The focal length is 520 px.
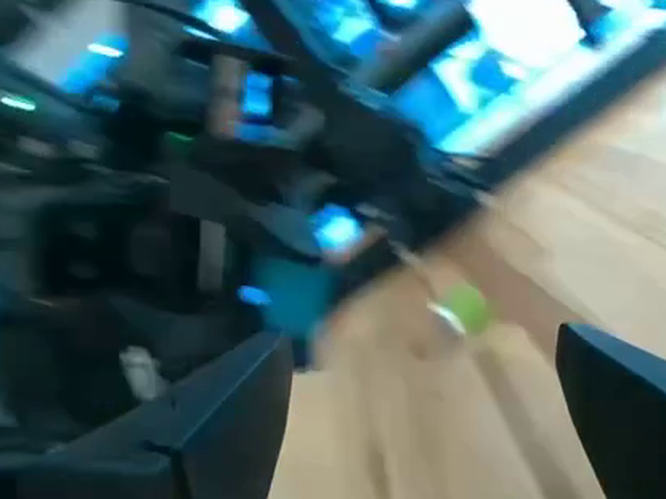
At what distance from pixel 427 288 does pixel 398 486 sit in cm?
21.7

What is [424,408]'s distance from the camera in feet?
1.238

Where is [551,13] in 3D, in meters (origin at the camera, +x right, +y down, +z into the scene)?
(1.216, -1.315, 2.785)

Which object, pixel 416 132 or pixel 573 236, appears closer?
pixel 573 236

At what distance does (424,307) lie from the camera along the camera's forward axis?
0.487 meters

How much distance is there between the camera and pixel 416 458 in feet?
1.129

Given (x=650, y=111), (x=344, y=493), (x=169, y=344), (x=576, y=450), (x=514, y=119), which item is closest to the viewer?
(x=169, y=344)

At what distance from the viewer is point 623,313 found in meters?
0.316

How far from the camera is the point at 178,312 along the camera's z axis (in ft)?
0.761

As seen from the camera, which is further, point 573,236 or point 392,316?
point 392,316

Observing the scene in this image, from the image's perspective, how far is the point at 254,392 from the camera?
8.3 centimetres

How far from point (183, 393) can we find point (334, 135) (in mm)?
481

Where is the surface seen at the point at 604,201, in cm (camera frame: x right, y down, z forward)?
(23.1, -4.1, 42.2)

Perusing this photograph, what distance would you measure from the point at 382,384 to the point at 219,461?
37.9 cm

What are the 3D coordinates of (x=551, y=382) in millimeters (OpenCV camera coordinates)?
(138, 84, 314)

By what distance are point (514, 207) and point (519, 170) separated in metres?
0.072

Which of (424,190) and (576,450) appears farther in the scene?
(424,190)

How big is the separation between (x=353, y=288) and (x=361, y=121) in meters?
0.195

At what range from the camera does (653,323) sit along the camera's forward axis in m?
0.294

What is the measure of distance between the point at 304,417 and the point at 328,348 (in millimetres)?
88

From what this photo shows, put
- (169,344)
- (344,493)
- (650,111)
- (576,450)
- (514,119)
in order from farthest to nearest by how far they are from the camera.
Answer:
1. (514,119)
2. (650,111)
3. (344,493)
4. (576,450)
5. (169,344)

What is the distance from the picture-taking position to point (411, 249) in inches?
23.09

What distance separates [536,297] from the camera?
38.7cm
